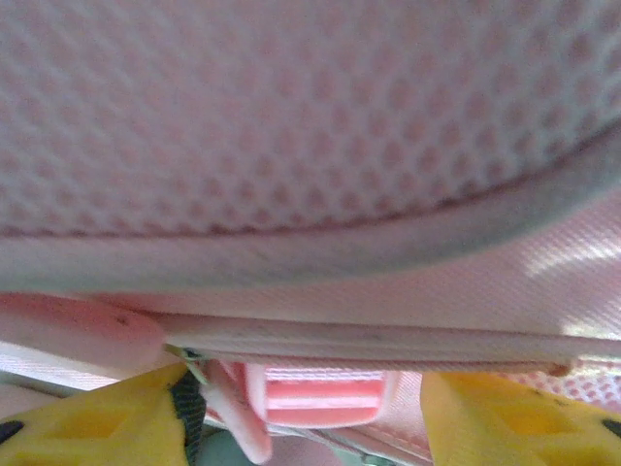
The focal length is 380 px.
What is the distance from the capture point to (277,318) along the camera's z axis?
0.240 feet

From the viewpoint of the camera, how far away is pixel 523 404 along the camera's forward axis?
70mm

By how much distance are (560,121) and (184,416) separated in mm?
87

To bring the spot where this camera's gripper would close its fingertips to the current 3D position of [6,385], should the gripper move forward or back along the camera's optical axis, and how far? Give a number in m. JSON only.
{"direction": "forward", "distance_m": 0.045}

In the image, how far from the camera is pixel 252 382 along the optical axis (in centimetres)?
8.9

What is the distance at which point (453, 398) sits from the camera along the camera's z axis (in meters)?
0.074

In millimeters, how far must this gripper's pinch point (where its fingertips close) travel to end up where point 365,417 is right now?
16

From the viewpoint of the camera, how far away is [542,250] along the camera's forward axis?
0.065m

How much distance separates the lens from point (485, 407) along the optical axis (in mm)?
68

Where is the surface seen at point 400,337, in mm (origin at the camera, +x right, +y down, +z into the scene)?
(17, 19, 72)

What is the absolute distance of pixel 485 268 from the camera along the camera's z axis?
0.220 ft

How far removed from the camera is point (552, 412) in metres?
0.068

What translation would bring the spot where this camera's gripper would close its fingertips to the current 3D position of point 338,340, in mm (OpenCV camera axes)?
(5, -16, -21)

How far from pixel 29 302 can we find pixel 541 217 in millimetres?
87

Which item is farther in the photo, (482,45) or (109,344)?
(109,344)

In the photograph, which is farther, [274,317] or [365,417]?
[365,417]

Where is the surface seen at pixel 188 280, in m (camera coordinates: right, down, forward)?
(-0.019, 0.007, 0.060)

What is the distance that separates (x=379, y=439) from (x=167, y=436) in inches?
2.85

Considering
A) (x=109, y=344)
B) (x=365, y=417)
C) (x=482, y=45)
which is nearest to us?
(x=482, y=45)

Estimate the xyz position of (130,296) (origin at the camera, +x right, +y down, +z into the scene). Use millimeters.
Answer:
(-33, 11, 70)

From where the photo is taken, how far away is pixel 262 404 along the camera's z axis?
9.0 centimetres

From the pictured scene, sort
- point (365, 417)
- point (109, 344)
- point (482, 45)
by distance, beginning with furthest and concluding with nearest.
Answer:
point (365, 417) → point (109, 344) → point (482, 45)

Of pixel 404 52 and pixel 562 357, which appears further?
pixel 562 357

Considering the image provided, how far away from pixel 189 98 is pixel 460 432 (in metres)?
0.074

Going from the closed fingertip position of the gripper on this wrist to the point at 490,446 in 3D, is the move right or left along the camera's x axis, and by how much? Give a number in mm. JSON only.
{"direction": "right", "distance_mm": 28}

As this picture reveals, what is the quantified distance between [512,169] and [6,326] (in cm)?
8.8
